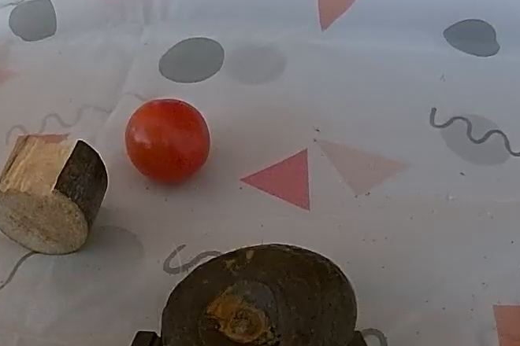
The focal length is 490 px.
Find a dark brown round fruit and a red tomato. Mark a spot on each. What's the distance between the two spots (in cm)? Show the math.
Dark brown round fruit: at (258, 333), depth: about 10.4 cm
Red tomato: at (168, 141), depth: about 15.7 cm
Gap in the image plane: about 5.8 cm
Depth gap = 15.7 - 10.4 = 5.3 cm
Straight-line distance = sqrt(gap in the image plane^2 + depth gap^2) = sqrt(5.8^2 + 5.3^2) = 7.9 cm
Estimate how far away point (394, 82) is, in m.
0.201
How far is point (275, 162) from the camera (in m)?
0.173
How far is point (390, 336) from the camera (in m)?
0.126
